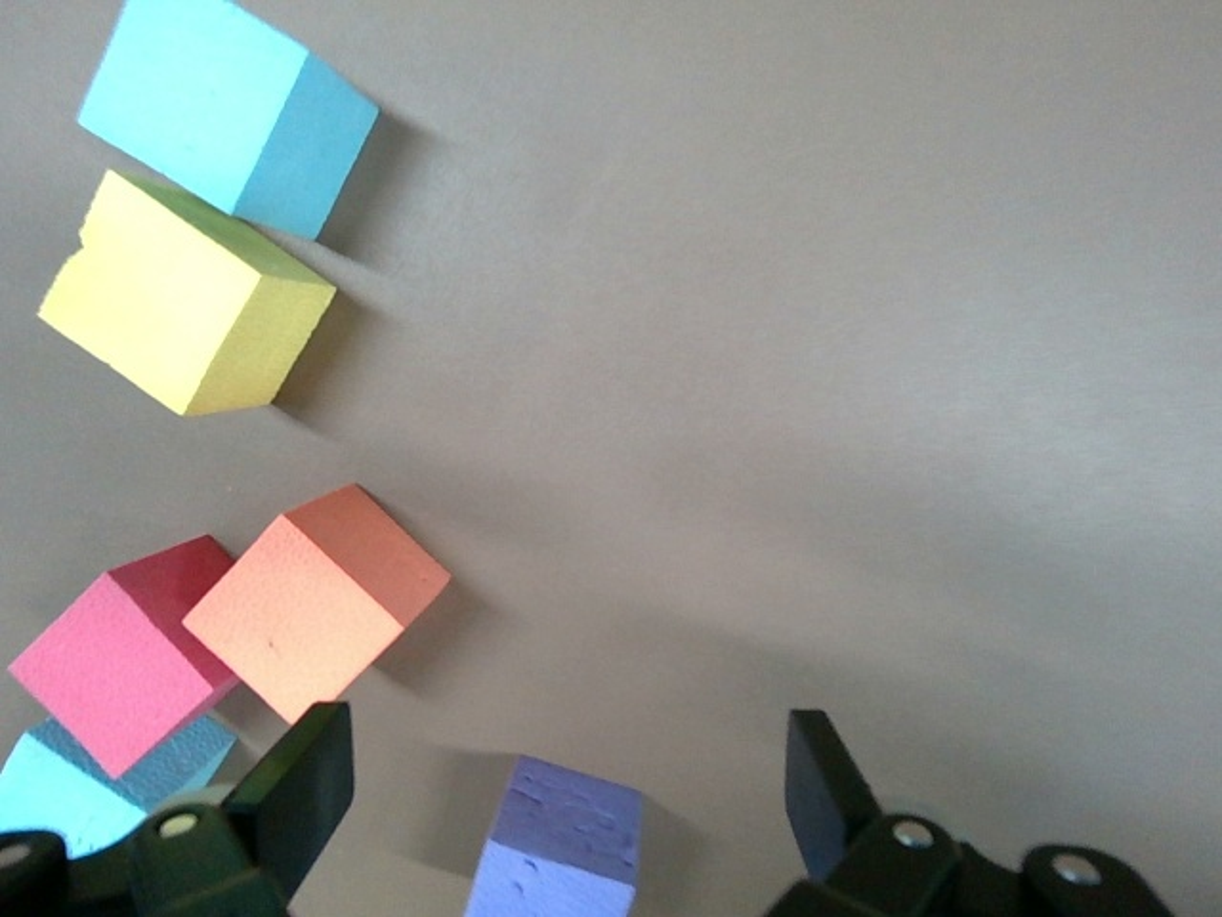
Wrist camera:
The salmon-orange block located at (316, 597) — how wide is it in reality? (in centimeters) 8.2 centimeters
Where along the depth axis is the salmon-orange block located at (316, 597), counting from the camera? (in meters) 0.265 meters
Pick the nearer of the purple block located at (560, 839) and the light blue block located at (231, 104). The light blue block
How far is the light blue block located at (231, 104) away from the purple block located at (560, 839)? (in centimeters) 29.0 centimeters
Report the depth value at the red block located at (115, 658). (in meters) 0.277 meters
